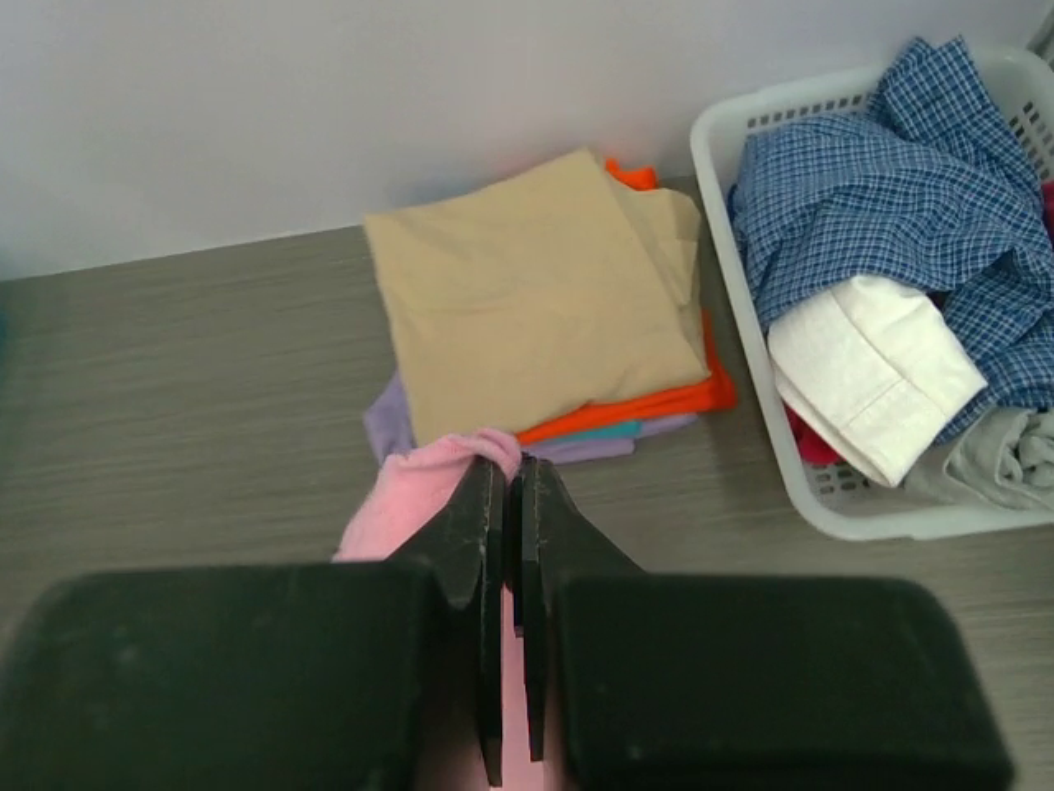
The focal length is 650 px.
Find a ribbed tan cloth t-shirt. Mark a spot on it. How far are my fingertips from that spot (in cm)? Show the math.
Where the fingertips would meet: at (517, 473), depth ≈ 14.9 cm
Ribbed tan cloth t-shirt: at (539, 295), depth ≈ 51.5 cm
Ahead = object depth - fingertip depth = 51.5 - 14.9 = 36.6 cm
Right of the fingertips ≈ 1.1 cm
Down from the fingertips ≈ -9.7 cm
Straight-line distance = √(ahead² + right² + down²) = √(36.6² + 1.1² + (-9.7)²) = 37.9 cm
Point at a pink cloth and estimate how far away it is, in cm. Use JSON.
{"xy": [415, 485], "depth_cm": 15.6}
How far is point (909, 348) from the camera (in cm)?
36.6
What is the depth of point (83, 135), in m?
0.53
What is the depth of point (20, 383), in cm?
64.7
